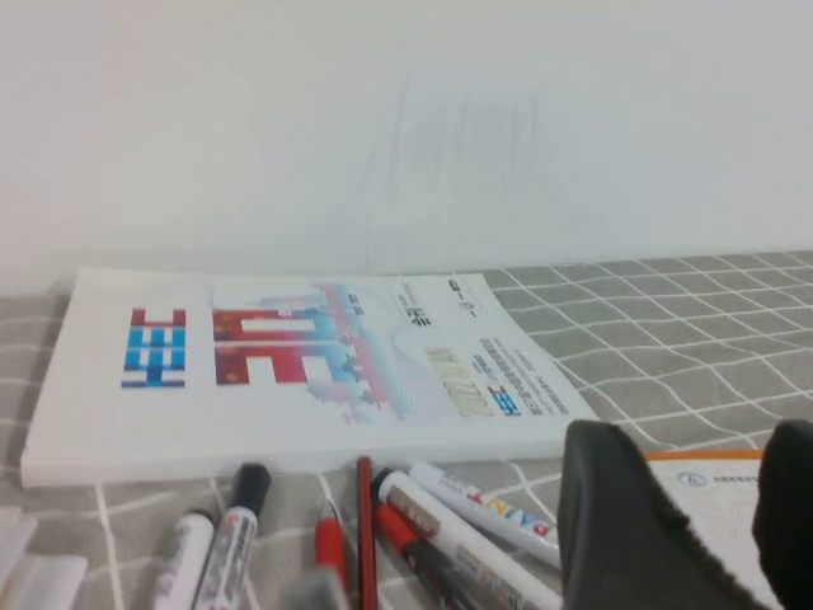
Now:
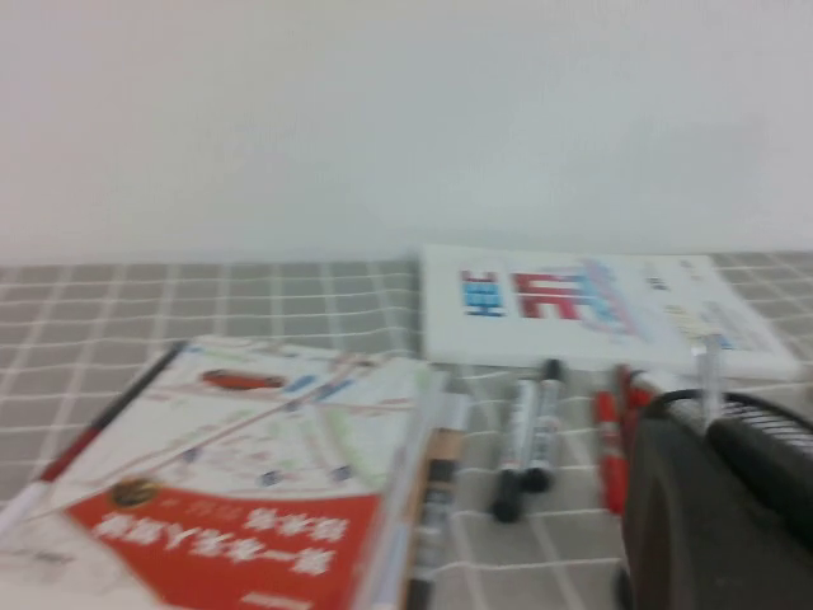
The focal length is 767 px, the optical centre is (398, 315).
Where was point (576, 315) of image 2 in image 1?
[301, 375]
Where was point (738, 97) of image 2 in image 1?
[506, 66]
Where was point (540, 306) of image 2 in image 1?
[249, 363]
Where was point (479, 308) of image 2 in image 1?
[147, 373]
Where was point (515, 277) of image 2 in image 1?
[217, 316]
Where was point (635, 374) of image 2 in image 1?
[383, 476]
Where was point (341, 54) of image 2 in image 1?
out of view
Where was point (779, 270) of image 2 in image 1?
[564, 288]
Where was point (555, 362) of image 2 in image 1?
[254, 470]
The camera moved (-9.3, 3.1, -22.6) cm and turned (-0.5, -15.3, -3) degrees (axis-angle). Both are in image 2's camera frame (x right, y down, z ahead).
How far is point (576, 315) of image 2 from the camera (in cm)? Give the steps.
In image 1: (301, 375)
Lens distortion: small
Without the rotation = (301, 375) rotated by (0.5, 15.3, 3) degrees = (504, 369)
Shift in x = 504 - 576 = -72 px
Pixels from centre = 504 - 398 = 106 px
Depth = (focal length * move right - pixels from centre * move ahead) / shift = (767 * (-9.3) - 106 * (-22.6)) / (-72) = (-7133.1 - (-2395.6)) / (-72) = -4737.5 / (-72) = 65.8 cm
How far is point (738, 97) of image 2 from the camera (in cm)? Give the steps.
In image 1: (506, 66)
Lens distortion: small
Without the rotation = (506, 66) rotated by (0.5, 15.3, 3) degrees = (744, 50)
Shift in y = 50 - 97 = -47 px
Pixels from centre = 50 - 315 = -265 px
Depth = (focal length * move down - pixels from centre * move ahead) / shift = (767 * 3.1 - (-265) * (-22.6)) / (-47) = (2377.7 - 5989) / (-47) = -3611.3 / (-47) = 76.8 cm
